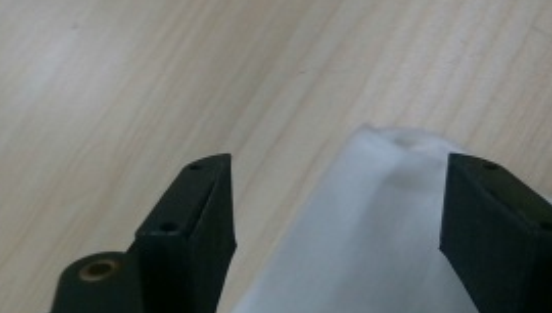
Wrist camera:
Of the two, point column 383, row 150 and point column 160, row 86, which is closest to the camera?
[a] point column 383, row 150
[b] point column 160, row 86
[a] point column 383, row 150
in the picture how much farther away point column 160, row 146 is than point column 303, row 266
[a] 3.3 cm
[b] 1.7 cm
[a] 3.3 cm
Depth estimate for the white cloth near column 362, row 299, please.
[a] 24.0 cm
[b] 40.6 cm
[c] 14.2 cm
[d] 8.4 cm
[c] 14.2 cm
